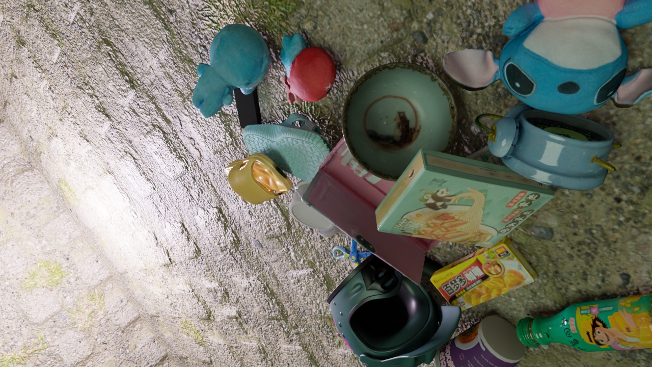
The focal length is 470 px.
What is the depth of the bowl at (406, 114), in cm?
67.4
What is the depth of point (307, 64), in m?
0.740
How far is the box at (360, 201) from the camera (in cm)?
72.1
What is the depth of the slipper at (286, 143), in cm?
88.4
